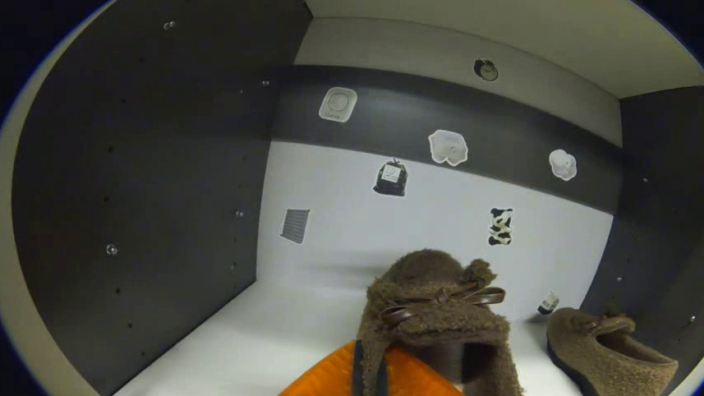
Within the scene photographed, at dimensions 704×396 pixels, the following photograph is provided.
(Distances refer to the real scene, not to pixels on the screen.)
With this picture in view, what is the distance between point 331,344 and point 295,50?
0.376m

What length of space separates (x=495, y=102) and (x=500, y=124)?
0.032m

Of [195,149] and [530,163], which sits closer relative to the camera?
[195,149]

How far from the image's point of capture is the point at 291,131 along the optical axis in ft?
0.952

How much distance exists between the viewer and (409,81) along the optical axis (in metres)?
0.269

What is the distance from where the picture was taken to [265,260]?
0.315 m

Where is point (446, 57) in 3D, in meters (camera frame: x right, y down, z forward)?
(0.108, -0.197, 0.260)

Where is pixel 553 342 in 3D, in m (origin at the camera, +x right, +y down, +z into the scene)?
(0.225, 0.173, 0.183)

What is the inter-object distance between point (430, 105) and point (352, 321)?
0.937 feet

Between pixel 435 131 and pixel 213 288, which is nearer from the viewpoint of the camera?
pixel 213 288

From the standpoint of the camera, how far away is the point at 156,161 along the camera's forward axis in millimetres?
135

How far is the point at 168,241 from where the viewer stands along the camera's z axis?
0.519 ft

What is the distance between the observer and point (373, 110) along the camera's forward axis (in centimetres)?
27.7

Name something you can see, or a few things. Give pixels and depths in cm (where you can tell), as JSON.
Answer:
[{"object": "fuzzy brown shoe", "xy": [436, 306]}, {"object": "white shelf", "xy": [254, 351], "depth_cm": 17.9}]

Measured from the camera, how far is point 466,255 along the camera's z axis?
10.83 inches

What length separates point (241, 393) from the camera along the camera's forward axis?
12.3cm

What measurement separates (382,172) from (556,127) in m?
0.235

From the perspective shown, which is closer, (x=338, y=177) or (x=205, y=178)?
(x=205, y=178)
